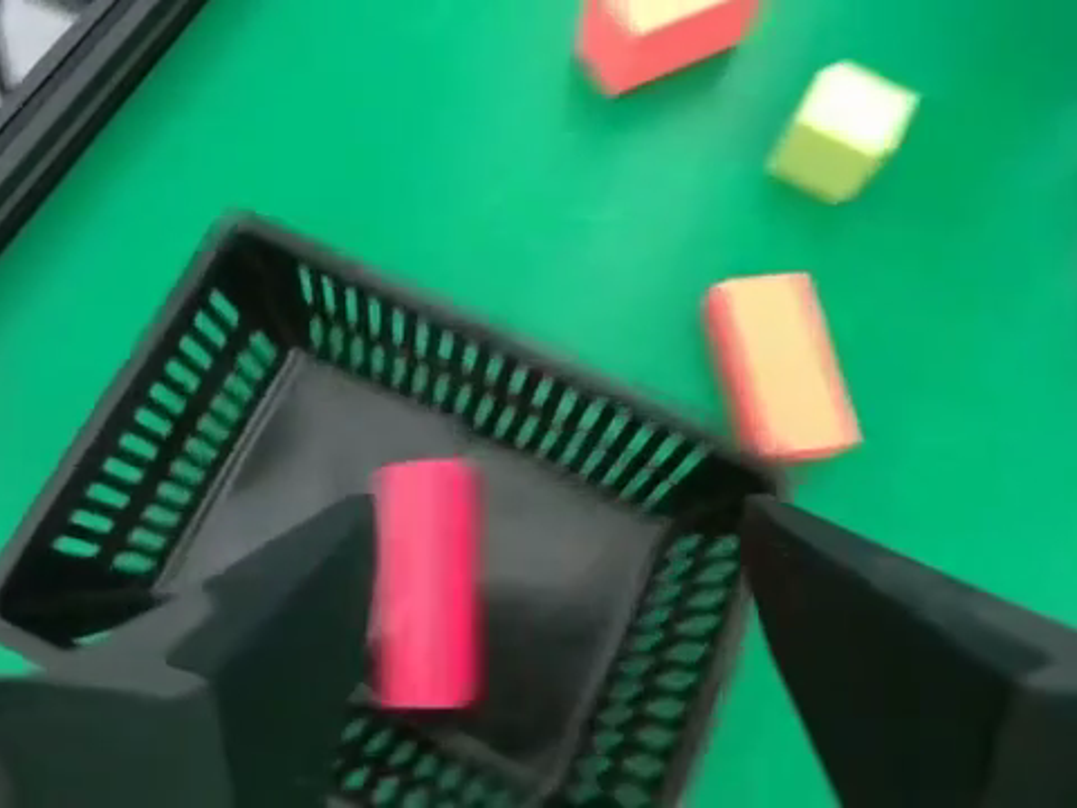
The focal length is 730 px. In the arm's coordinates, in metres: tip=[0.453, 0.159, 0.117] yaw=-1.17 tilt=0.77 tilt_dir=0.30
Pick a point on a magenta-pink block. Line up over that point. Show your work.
Magenta-pink block: pixel (425, 577)
Spot straight below the gripper: (495, 631)
Gap right in the image ≈ -0.021 m
Gap up in the image ≈ 0.011 m
Image right, in the arm's axes = (cos(yaw), sin(yaw)) = (cos(-1.17), sin(-1.17)) = (0.390, -0.921)
Image up, in the arm's axes = (-sin(yaw), cos(yaw)) = (0.921, 0.390)
Move = gap right × image right + gap up × image up = -0.021 × (0.390, -0.921) + 0.011 × (0.921, 0.390) = (0.002, 0.024) m
New position = tip + move = (0.453, 0.159) + (0.002, 0.024) = (0.455, 0.183) m
Distance to move = √(0.002² + 0.024²) = 0.024 m
Lined up already (within 0.02 m)? 0.024 ≥ 0.02, so no
